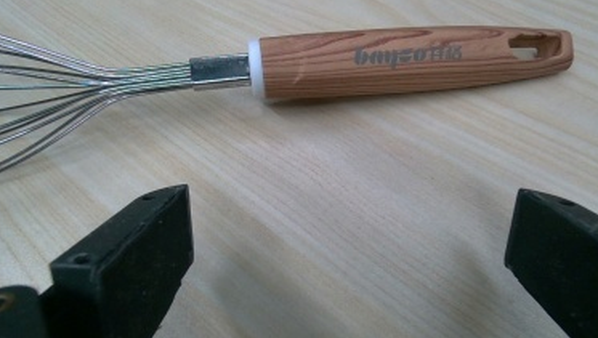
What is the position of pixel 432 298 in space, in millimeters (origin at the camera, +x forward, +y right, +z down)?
(100, 39, 38)

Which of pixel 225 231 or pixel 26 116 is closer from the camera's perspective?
pixel 225 231

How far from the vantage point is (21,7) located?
17.1cm

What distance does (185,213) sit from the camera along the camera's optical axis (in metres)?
0.08

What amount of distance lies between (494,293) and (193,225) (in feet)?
0.31

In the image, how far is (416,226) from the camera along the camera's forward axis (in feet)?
0.36

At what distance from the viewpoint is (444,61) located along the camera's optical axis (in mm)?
122

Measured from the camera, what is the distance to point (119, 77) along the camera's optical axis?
126 millimetres

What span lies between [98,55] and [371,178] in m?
0.13

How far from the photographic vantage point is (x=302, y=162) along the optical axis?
124mm

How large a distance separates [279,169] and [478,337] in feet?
0.26

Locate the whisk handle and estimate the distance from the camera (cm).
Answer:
[408, 60], 12.0 cm

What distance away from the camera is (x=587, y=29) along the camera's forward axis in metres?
0.14

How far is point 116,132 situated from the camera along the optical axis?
135 millimetres

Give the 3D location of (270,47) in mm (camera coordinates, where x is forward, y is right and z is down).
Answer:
(119, -10, -41)

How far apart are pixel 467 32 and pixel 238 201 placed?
0.10 metres

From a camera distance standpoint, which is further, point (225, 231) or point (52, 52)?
point (52, 52)

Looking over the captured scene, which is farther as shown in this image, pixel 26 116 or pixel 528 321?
pixel 26 116
